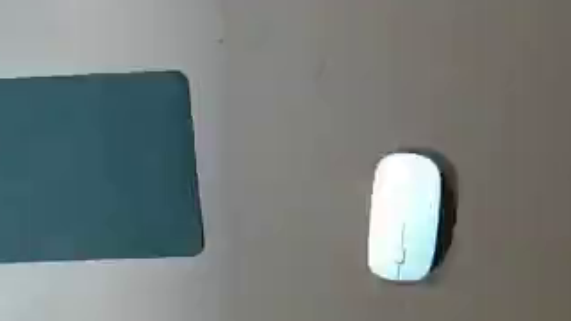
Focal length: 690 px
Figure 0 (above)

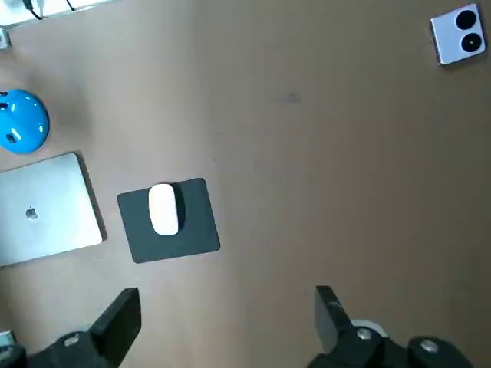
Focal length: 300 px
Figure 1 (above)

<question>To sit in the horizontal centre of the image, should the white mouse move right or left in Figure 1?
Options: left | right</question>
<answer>right</answer>
